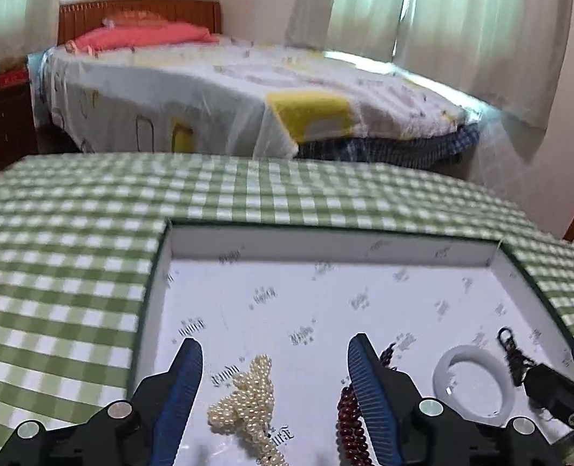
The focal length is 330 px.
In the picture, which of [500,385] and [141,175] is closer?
[500,385]

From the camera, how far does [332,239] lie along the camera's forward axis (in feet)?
0.895

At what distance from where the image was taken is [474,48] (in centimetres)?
125.1

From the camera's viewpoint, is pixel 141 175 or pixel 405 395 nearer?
pixel 405 395

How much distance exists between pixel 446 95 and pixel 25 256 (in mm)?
1855

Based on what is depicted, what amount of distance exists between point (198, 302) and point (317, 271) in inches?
3.95

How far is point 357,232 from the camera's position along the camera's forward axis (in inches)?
10.86

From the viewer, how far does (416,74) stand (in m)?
1.549

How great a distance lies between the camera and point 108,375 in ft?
0.538

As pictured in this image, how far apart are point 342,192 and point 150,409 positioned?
34.3 cm

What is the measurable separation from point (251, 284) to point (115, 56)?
1367 millimetres

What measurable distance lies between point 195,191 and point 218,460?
283 mm

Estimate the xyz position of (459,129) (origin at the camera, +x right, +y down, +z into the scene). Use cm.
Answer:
(78.9, -48.8, 132.5)

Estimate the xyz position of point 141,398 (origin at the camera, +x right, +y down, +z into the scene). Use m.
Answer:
(-0.040, 0.045, 0.076)

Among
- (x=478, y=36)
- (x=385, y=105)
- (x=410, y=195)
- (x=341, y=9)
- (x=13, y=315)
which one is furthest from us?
(x=341, y=9)

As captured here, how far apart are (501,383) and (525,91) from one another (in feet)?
5.338

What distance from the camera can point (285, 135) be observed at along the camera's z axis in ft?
1.690

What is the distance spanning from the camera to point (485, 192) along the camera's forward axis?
0.565 metres

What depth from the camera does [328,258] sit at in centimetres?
28.1

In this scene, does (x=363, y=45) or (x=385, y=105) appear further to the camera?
(x=363, y=45)

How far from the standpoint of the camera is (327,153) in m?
0.649

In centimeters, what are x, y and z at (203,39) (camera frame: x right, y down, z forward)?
(-54.3, -131.7, 190.2)

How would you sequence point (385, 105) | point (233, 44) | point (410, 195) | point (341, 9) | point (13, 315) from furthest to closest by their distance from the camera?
point (233, 44) > point (341, 9) > point (385, 105) > point (410, 195) > point (13, 315)
